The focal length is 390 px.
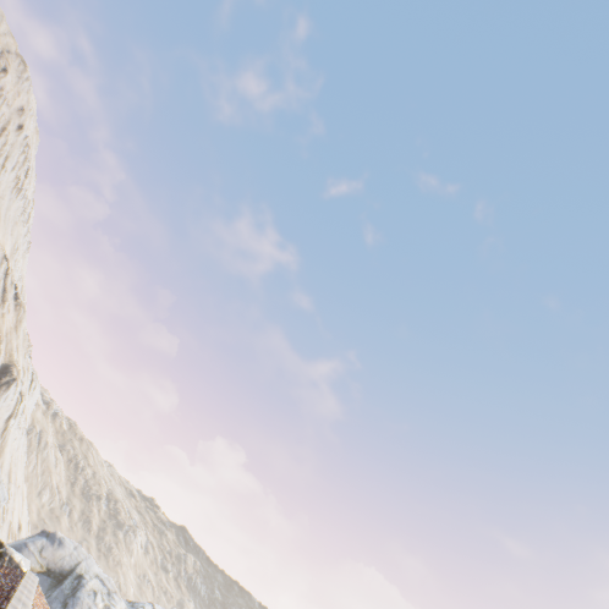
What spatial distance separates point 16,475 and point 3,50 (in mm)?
59642

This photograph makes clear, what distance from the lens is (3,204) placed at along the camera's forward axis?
5827cm

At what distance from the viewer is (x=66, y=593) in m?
20.1

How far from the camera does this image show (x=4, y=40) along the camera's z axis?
211 feet

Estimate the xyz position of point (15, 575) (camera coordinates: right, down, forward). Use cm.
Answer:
(-823, 786, 1097)

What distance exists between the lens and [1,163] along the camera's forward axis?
57802 millimetres

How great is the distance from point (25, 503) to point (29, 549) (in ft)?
118

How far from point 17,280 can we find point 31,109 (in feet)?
94.9

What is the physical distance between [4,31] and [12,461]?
63599 millimetres

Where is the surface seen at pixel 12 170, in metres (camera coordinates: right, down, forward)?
(-42.46, -18.89, 61.76)

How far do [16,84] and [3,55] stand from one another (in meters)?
4.43

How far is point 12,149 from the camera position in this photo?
6164 centimetres

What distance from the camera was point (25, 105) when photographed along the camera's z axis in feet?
220

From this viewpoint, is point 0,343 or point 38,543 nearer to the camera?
point 38,543

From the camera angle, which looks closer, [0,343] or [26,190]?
[0,343]

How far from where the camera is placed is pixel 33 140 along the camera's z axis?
73135 mm

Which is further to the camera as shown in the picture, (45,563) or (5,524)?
(5,524)

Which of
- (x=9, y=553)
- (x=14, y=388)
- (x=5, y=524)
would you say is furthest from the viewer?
(x=14, y=388)

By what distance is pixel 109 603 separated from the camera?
71.0ft

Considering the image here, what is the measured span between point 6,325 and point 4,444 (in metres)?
14.6

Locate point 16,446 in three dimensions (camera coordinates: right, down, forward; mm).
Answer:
(-31739, 16276, 43837)

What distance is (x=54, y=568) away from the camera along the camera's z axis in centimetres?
2161

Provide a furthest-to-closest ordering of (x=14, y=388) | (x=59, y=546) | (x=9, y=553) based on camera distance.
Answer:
(x=14, y=388) → (x=59, y=546) → (x=9, y=553)
